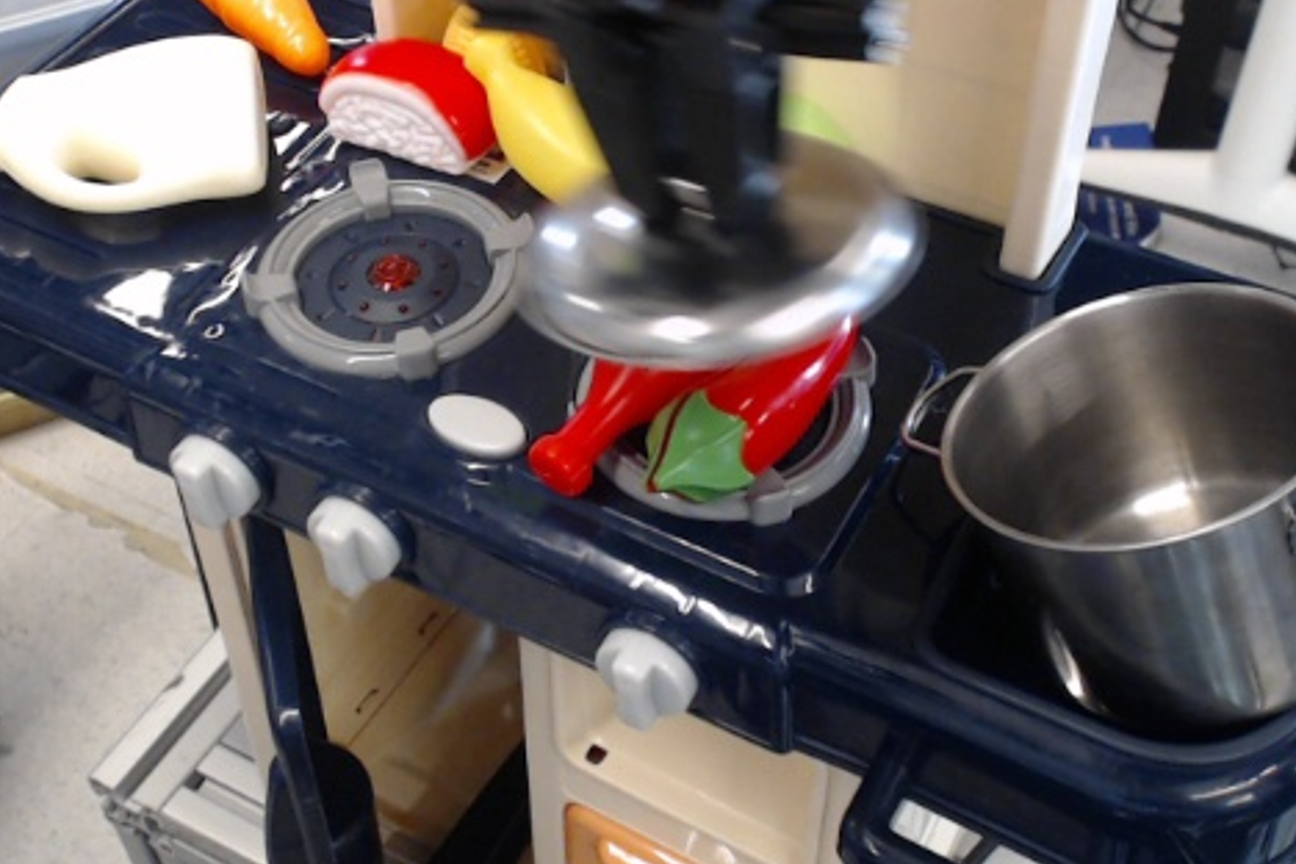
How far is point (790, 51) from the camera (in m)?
0.351
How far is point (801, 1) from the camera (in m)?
0.348
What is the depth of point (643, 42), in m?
0.367
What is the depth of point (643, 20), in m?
0.363
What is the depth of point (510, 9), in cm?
37.9
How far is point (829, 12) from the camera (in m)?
0.342
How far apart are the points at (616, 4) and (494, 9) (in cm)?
3.3
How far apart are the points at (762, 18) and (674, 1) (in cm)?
2.2
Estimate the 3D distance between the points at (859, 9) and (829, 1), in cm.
0.9
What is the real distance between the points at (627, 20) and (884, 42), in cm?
5.8
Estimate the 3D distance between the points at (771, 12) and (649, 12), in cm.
2.9
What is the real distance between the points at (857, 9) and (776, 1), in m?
0.019
